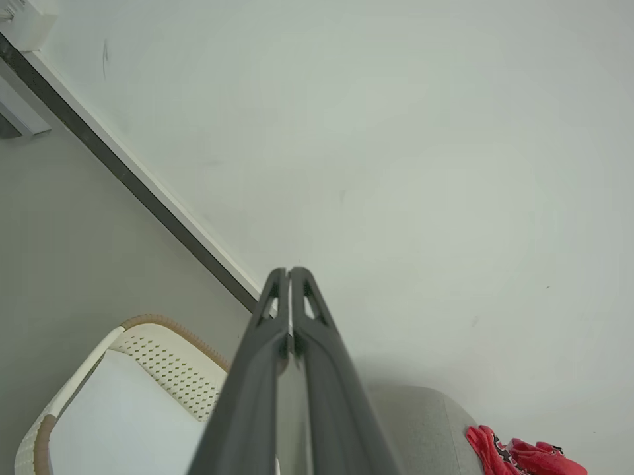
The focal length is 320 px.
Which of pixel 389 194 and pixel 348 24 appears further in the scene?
pixel 389 194

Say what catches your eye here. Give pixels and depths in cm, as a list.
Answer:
- basket (156, 344): 43.4 cm

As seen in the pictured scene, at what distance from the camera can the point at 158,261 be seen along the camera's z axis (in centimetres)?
64.5

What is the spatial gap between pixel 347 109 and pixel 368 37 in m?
0.11

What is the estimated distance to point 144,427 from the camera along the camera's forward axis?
388mm

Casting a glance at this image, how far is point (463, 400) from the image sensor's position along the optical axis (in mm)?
879

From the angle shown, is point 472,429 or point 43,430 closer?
point 43,430

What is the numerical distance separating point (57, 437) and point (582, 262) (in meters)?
0.88

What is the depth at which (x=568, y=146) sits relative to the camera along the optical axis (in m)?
0.56

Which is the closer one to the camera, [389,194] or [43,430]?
[43,430]

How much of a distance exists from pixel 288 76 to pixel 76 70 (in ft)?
1.36

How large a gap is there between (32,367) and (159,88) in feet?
1.65

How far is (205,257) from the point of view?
0.74 m

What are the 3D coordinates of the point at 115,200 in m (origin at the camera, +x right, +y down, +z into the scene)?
(-0.421, -0.078, 0.629)

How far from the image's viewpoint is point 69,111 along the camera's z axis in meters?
0.59

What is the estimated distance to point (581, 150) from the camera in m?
0.57

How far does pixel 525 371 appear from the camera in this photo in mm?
809

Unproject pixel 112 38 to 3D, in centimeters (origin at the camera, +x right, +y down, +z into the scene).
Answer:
(-36.3, -35.7, 53.8)
